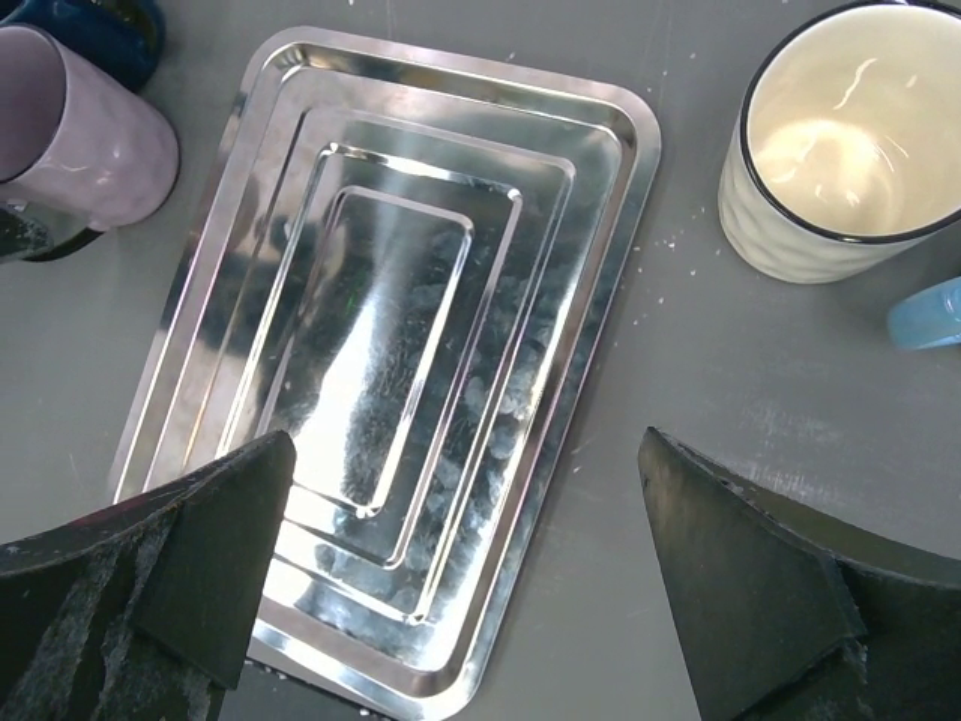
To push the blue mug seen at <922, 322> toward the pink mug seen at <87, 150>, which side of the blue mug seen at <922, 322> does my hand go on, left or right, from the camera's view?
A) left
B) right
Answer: B
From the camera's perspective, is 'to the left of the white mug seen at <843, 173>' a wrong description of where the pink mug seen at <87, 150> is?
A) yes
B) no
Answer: B
